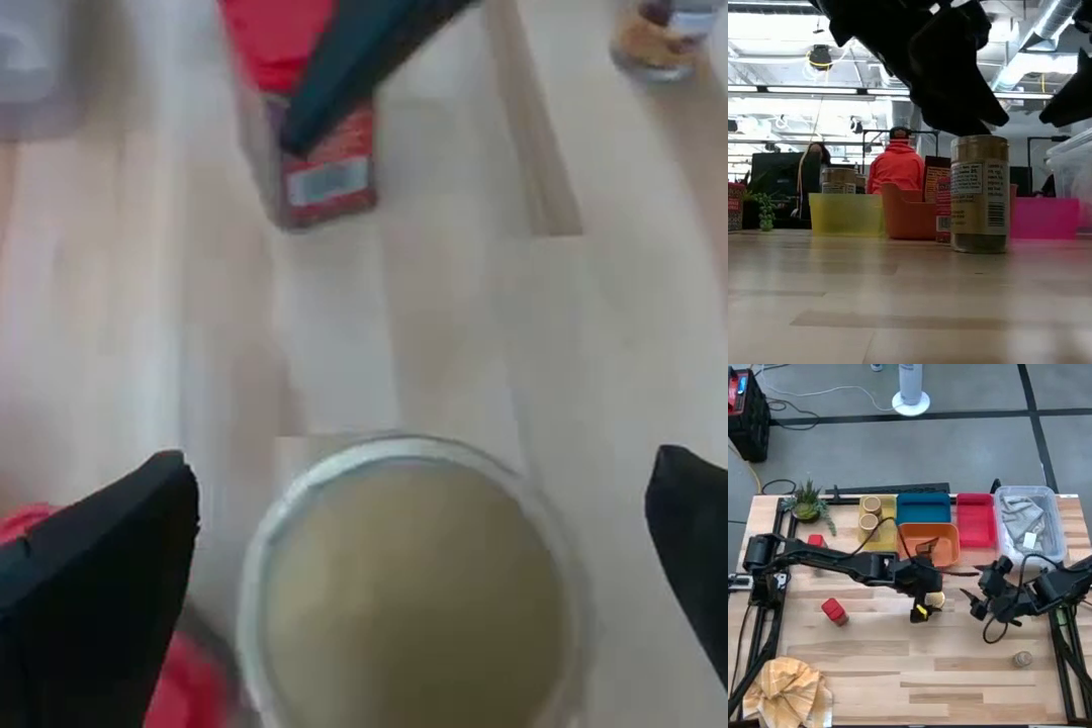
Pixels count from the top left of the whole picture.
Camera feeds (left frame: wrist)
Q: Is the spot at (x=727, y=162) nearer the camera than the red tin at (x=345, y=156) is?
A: no
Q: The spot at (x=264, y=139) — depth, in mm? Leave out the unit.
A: 236
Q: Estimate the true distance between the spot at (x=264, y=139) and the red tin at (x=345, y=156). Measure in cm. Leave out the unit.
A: 3.1
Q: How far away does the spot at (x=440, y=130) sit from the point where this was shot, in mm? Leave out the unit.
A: 297
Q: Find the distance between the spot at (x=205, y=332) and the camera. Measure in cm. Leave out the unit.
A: 24.9
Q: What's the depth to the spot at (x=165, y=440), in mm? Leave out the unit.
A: 230
